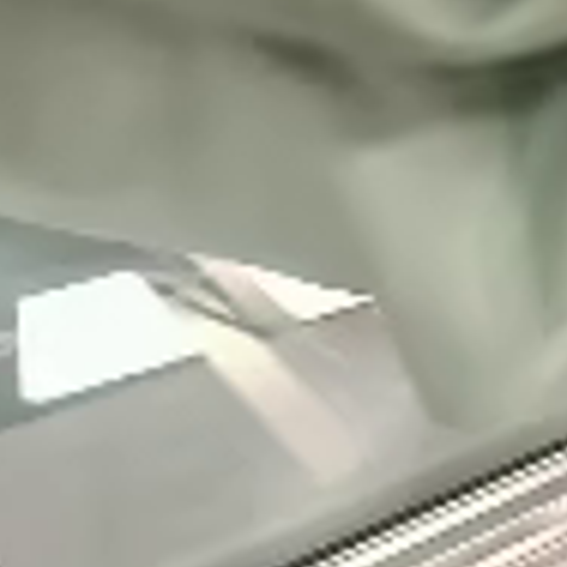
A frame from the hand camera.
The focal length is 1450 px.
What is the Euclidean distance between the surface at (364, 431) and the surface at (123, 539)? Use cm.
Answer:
6.1 centimetres.
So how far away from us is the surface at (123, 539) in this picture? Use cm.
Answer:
28.0 centimetres.
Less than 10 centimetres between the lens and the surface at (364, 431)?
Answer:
No.
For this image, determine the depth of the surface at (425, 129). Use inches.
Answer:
11.3 inches.
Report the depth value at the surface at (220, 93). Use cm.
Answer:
26.1 centimetres.
